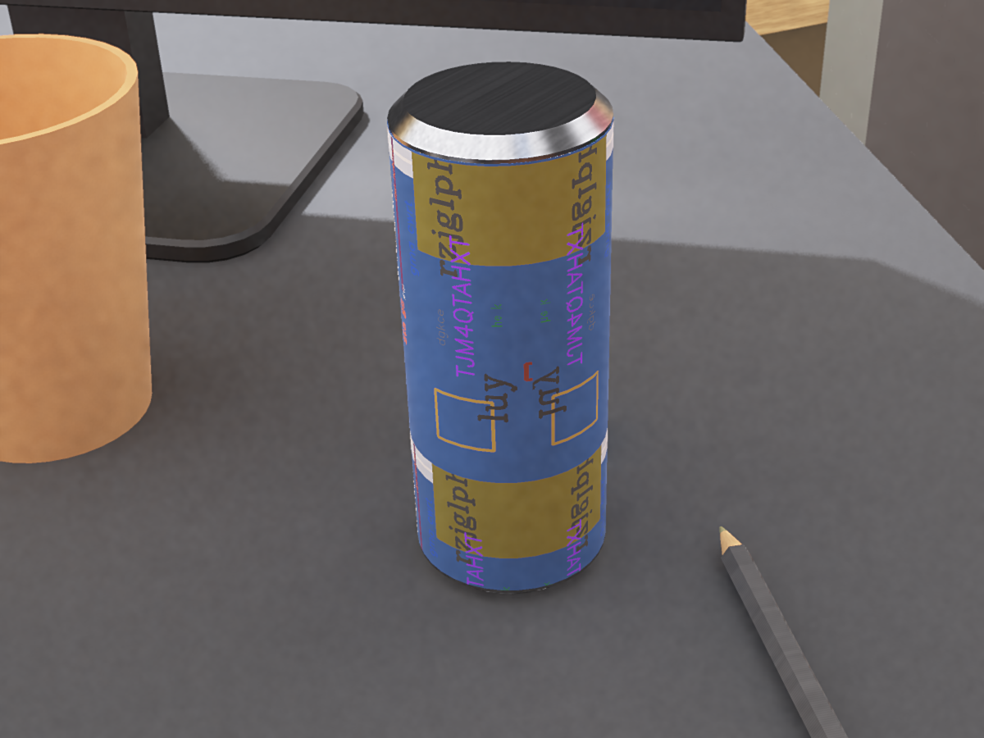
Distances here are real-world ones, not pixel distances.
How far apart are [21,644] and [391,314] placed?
188mm

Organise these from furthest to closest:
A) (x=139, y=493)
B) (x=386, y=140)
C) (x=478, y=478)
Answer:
1. (x=386, y=140)
2. (x=139, y=493)
3. (x=478, y=478)

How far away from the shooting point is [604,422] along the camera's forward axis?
14.41 inches

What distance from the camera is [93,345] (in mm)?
421

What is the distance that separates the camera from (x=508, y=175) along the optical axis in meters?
0.308

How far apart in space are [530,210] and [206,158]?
1.059 ft

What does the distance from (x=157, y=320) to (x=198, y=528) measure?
0.125 metres

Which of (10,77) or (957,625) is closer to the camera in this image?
(957,625)

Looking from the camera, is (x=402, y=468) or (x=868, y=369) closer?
(x=402, y=468)

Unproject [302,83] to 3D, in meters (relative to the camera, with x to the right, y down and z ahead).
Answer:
(-0.091, -0.138, 0.673)

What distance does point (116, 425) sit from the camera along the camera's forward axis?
0.444 metres

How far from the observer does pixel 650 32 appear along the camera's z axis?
21.05 inches

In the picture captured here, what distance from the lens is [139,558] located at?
397mm

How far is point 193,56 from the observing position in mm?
737

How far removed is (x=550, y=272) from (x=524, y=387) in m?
0.031

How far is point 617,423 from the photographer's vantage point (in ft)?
1.461

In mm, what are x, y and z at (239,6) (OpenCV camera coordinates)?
(-103, -147, 568)
